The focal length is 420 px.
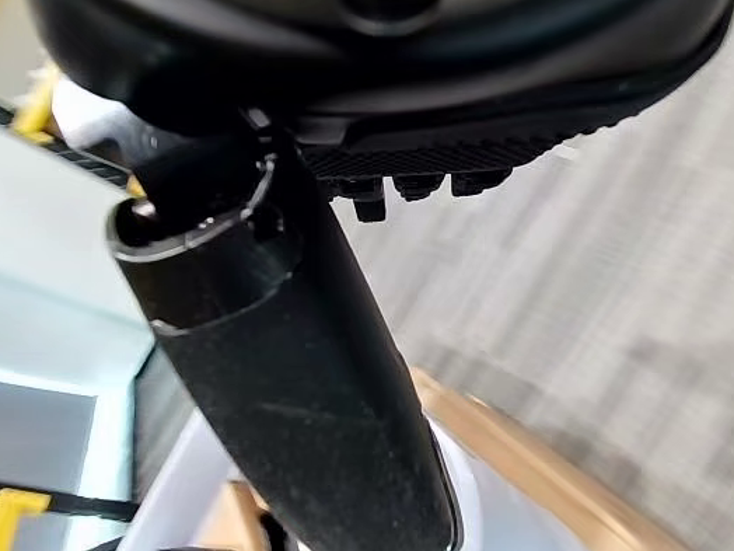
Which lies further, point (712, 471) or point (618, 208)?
point (618, 208)

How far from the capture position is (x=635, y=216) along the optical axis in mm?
754

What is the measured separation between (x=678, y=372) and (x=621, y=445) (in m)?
0.134

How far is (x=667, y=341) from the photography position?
0.634 meters

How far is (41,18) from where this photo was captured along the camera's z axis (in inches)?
1.98

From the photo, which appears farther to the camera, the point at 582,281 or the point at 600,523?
the point at 582,281

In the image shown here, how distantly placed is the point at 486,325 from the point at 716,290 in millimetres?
393

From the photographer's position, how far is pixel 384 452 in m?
0.085

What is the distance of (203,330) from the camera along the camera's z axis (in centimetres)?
6.9

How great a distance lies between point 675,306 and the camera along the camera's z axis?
644mm

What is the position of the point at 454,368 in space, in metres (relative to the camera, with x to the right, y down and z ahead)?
(0.190, 0.201, 0.922)

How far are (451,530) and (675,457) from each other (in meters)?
0.638

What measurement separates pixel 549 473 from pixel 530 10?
22.53 inches

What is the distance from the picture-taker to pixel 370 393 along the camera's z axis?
81 millimetres

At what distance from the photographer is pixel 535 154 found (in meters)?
0.076

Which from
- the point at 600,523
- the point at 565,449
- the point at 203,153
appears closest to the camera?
the point at 203,153

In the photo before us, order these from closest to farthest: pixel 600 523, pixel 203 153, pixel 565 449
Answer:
pixel 203 153 < pixel 600 523 < pixel 565 449

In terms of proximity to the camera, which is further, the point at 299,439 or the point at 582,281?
the point at 582,281

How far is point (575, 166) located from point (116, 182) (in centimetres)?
194.4

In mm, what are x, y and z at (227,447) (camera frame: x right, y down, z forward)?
(-27, 33, 82)

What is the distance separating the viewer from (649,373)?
633 mm

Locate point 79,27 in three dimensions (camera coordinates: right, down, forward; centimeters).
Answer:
(-3.4, -2.9, 5.0)

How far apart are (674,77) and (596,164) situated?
0.933m
